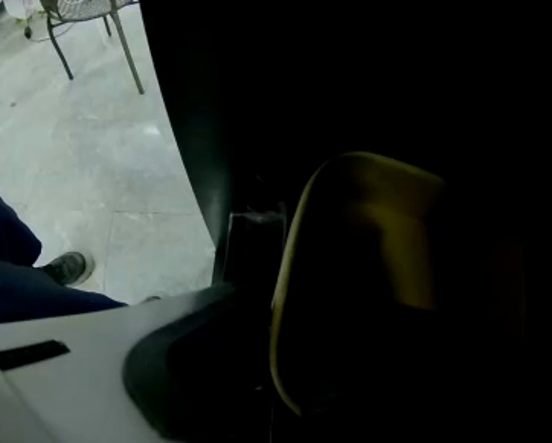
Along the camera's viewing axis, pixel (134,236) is 74.3 centimetres out.
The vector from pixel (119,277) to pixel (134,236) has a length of 15.0 centimetres.
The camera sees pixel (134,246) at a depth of 73.8 centimetres.
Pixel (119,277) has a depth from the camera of 71.0 centimetres.
